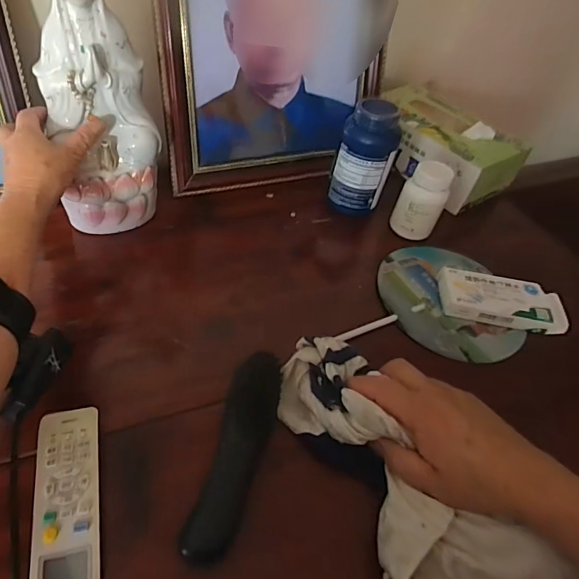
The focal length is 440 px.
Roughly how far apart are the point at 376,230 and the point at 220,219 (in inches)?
9.69

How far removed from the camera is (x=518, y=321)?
20.91 inches

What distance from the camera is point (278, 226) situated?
60.8 centimetres

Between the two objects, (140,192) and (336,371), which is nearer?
(336,371)

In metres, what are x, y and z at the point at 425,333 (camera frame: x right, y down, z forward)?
(0.144, 0.043, 0.511)

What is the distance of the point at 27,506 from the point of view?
0.32 metres

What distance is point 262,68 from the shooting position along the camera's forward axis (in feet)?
1.80

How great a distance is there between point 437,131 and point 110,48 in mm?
472

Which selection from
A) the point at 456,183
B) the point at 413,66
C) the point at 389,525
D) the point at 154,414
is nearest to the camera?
the point at 389,525

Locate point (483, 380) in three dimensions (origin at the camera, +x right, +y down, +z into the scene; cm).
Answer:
(22.2, 10.1, 56.6)

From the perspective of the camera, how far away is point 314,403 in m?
0.40

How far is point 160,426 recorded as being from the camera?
391mm

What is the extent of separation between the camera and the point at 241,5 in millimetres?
498

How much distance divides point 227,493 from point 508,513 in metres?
0.20

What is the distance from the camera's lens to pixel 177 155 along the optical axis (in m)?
0.56

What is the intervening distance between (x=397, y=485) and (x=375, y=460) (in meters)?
0.02

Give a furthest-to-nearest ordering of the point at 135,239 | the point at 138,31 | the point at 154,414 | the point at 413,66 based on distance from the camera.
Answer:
the point at 413,66, the point at 135,239, the point at 138,31, the point at 154,414

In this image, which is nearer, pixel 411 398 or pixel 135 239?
pixel 411 398

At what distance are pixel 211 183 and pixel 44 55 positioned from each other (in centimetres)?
26.8

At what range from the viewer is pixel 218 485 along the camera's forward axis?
370 mm

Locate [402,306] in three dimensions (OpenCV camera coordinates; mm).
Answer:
(125, 15, 526)

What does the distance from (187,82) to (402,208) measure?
325 mm
